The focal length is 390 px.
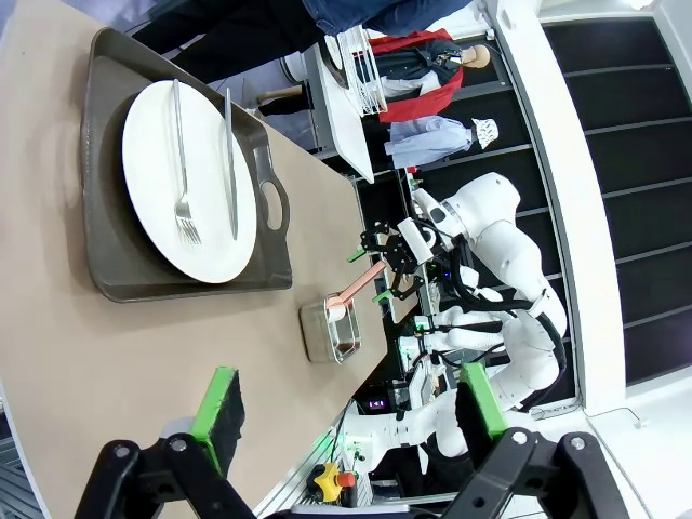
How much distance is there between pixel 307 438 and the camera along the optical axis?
2.014ft

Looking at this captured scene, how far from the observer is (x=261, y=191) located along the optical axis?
2.066 feet

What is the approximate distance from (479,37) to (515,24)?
0.516m

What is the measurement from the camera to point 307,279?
76.2 cm

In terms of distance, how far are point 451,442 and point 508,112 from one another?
14.792 feet

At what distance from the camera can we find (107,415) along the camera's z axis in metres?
0.272

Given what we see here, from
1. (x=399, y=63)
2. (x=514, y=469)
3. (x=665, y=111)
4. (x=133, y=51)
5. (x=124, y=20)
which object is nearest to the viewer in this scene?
(x=514, y=469)

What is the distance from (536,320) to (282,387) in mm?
495

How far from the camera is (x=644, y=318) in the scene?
353.9 centimetres

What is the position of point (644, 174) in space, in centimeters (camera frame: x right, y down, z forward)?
(346.8, -105.4, 351.4)

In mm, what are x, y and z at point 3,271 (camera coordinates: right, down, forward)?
(-245, 4, 206)

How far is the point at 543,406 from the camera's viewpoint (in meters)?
4.156

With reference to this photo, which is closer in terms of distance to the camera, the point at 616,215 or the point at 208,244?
the point at 208,244

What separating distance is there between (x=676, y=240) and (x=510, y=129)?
8.143 ft

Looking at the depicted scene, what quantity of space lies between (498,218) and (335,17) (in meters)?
0.777

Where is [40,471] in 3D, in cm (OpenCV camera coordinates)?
(-21.9, 14.8, 19.2)

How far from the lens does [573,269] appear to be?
3842 mm

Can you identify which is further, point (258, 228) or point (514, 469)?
point (258, 228)

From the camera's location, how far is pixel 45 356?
0.230 meters

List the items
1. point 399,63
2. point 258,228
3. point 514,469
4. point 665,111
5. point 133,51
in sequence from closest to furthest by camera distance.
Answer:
1. point 514,469
2. point 133,51
3. point 258,228
4. point 399,63
5. point 665,111

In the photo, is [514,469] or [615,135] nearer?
[514,469]

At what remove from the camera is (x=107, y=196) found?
0.321 metres

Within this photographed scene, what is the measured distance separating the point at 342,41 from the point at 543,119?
3376 mm
